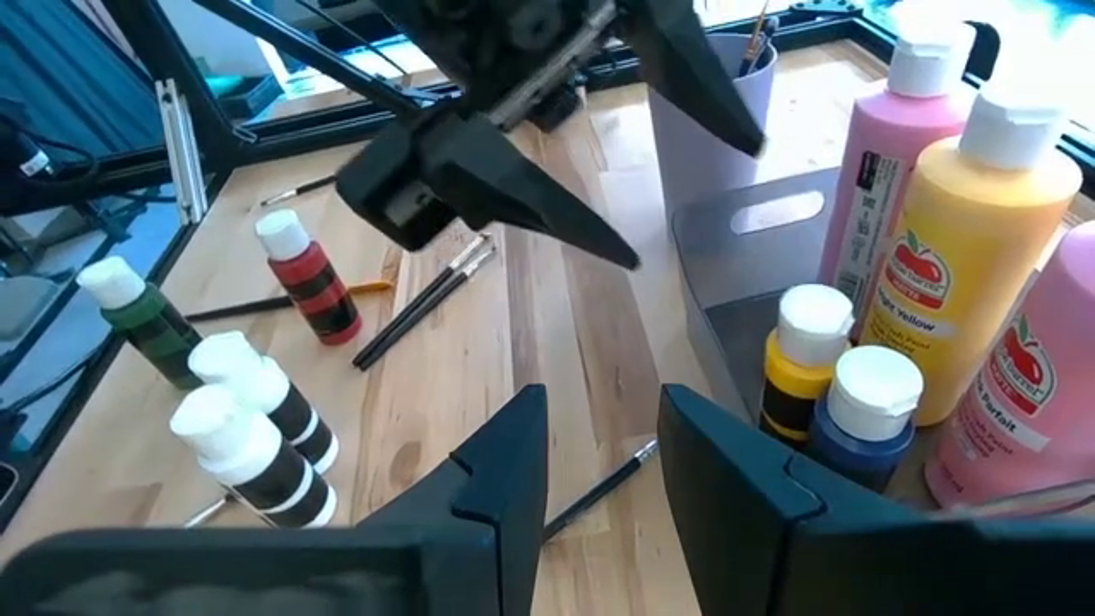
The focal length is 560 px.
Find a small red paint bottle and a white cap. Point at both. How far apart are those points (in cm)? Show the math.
Small red paint bottle: at (298, 259), depth ≈ 34.4 cm
White cap: at (876, 390), depth ≈ 18.0 cm
Difference across the image ≈ 27.2 cm
Depth difference = 34.4 - 18.0 = 16.4 cm
Total distance = sqrt(difference across the image^2 + depth difference^2) = sqrt(27.2^2 + 16.4^2) = 31.8 cm
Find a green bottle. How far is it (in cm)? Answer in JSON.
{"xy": [139, 310], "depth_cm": 34.0}
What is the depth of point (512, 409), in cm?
9.0
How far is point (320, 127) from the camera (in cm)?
63.4
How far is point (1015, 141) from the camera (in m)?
0.178
